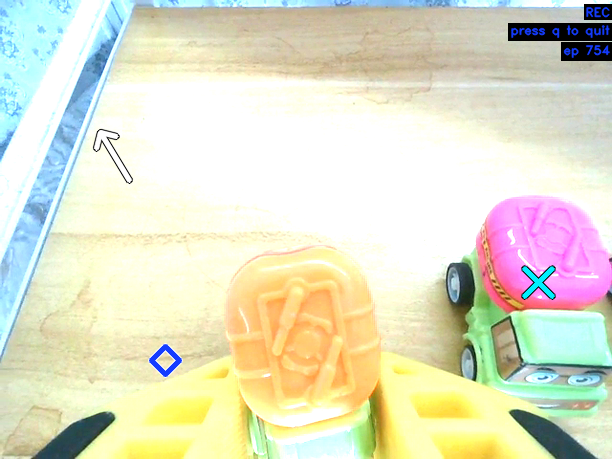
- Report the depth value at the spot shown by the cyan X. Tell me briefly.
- 3.3 in, roughly.
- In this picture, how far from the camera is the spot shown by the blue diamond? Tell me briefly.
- Looks like 4.3 in.
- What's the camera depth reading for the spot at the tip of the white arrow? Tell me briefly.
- Looks like 5.8 in.
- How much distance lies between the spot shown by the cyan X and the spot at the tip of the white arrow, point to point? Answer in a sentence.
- They're about 6.2 in apart.
